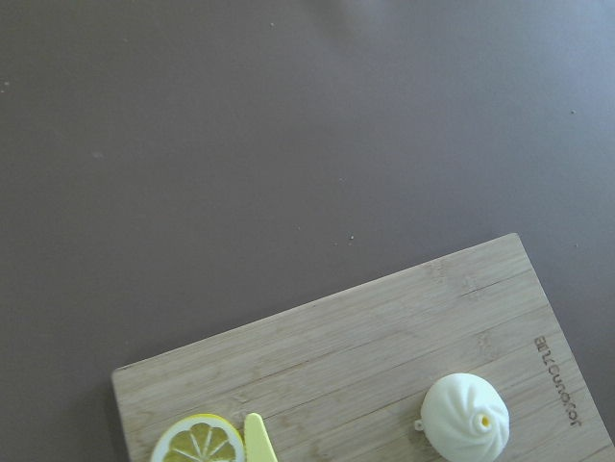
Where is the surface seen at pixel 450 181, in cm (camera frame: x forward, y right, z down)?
(40.2, 12.8, -4.7)

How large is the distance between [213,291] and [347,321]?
0.10m

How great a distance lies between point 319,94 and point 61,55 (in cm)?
21.5

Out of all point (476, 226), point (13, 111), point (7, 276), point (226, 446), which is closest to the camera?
point (226, 446)

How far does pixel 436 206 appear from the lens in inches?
15.43

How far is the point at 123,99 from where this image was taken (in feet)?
1.19

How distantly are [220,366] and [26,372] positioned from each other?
127 millimetres

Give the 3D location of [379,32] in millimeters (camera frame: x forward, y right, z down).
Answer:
(434, 69, -195)

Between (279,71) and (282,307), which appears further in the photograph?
(279,71)

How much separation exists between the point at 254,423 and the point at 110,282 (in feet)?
0.46

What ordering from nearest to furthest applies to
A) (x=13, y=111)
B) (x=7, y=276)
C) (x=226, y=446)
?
(x=226, y=446) < (x=7, y=276) < (x=13, y=111)

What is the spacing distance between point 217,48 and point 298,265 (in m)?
0.20

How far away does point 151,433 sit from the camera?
0.923ft

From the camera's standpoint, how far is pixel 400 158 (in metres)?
0.40

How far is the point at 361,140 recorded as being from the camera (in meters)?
0.40

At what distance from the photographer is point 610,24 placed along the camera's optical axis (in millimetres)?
505

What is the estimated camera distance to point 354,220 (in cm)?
37.2

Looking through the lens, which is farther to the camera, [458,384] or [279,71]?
[279,71]

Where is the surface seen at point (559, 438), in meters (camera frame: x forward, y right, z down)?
(0.335, 0.189, 0.154)

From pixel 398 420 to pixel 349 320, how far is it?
0.250 ft

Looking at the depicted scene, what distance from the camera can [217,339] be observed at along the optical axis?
0.31 metres

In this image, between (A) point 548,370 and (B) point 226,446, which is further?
(A) point 548,370

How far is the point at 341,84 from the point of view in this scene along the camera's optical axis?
1.339 feet
